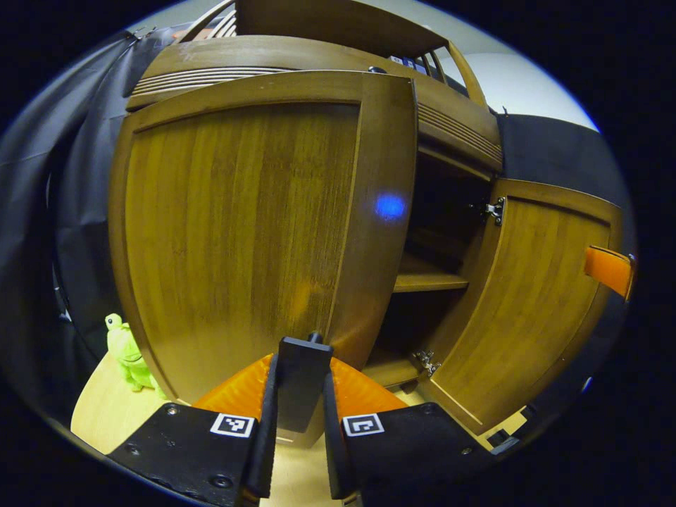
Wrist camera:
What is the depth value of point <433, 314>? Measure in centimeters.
Looks like 46.3 cm.
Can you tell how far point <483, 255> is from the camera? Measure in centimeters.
Close to 33.1 cm.
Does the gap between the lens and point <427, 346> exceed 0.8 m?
No.
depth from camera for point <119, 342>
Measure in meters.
Around 0.245 m.
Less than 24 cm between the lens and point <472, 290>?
No.
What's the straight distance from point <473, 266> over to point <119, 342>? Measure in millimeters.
My estimate is 691 mm.
